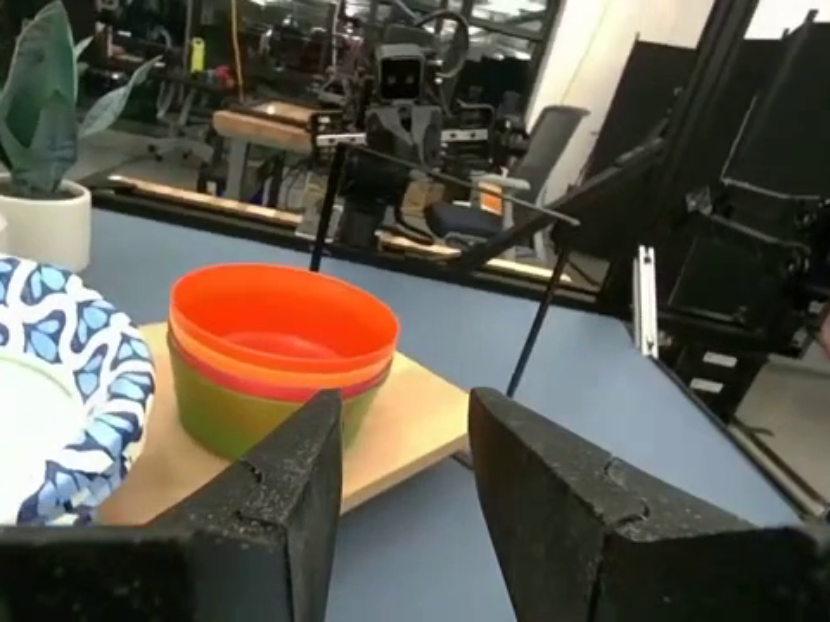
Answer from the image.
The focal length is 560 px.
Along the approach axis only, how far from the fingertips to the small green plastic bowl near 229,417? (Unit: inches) ~5.3 in
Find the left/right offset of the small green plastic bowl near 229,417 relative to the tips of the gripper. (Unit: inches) Left 2.7 in
